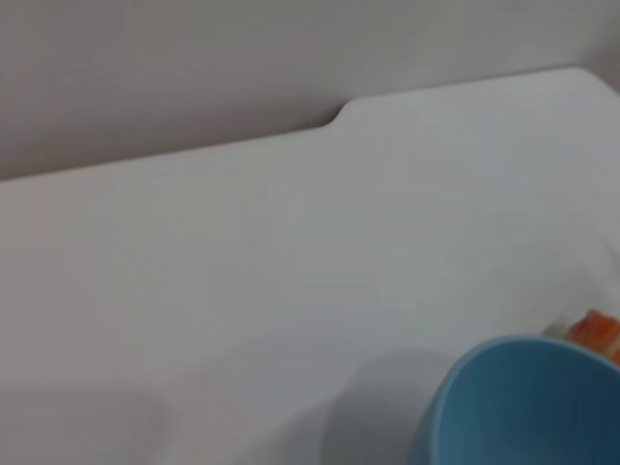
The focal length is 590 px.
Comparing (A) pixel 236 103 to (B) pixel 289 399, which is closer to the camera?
(B) pixel 289 399

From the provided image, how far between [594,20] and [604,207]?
22.7cm

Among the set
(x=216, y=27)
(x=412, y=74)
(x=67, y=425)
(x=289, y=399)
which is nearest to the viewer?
(x=67, y=425)

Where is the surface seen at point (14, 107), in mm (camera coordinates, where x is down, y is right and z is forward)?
(-65, -148, 304)

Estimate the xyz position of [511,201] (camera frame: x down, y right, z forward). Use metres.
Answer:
(-0.027, 0.162, 0.464)

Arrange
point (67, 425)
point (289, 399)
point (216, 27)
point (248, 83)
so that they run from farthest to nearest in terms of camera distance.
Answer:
point (248, 83)
point (216, 27)
point (289, 399)
point (67, 425)

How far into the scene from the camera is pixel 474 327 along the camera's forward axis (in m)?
0.361

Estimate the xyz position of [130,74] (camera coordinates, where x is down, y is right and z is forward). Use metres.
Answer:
(-0.089, -0.096, 0.328)

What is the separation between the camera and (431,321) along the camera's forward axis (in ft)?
1.151

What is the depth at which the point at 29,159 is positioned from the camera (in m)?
0.336

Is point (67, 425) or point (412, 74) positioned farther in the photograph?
point (412, 74)

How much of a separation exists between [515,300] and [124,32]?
28.7 centimetres

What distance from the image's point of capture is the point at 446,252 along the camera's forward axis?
39.6 cm

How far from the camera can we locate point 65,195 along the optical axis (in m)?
0.316

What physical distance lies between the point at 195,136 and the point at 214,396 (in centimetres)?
19.4

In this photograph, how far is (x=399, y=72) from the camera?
48.0 cm

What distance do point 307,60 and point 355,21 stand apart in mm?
40

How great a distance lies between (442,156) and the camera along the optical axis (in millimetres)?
469

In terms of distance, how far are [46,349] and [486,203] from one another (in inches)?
12.71

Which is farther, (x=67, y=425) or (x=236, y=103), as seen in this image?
(x=236, y=103)

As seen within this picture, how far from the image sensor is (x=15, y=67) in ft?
0.941

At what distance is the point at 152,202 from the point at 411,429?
184 mm

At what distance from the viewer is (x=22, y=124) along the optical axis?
315 millimetres
